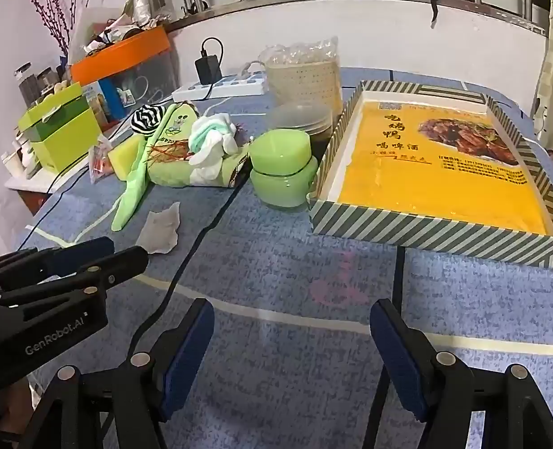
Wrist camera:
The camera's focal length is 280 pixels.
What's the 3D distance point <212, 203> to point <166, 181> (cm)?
8

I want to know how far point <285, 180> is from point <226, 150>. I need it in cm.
8

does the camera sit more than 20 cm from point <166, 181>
Yes.

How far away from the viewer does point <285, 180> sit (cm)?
22

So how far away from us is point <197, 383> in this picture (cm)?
14

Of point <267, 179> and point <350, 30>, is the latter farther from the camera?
Yes.

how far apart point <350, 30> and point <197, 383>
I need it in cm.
68

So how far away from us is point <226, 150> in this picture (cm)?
26

